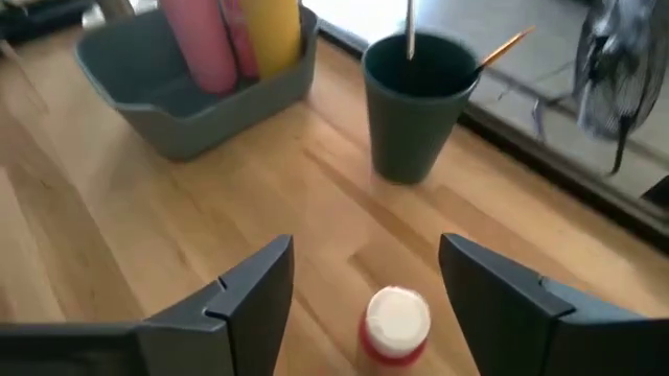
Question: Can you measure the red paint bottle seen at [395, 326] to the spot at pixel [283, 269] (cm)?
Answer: around 7.4 cm

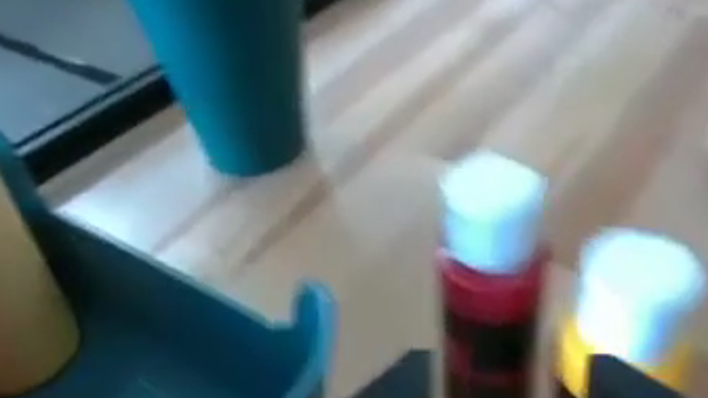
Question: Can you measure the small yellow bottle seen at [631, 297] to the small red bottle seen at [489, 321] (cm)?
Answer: around 5.3 cm

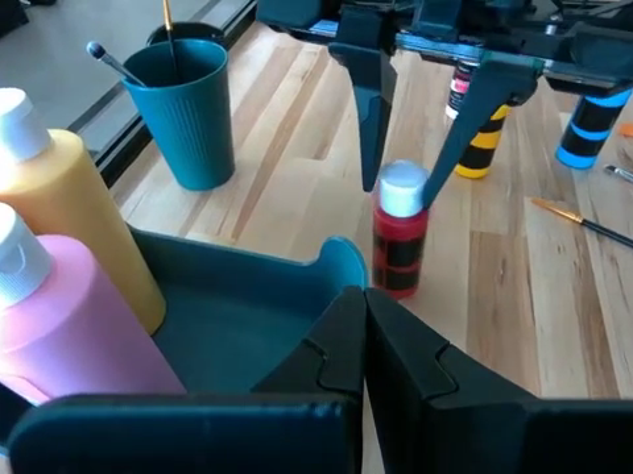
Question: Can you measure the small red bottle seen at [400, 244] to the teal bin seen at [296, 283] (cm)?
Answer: around 6.8 cm

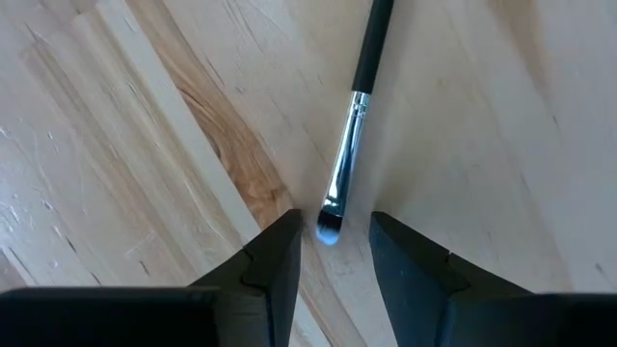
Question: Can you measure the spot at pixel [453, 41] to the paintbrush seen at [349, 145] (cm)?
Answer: around 4.4 cm

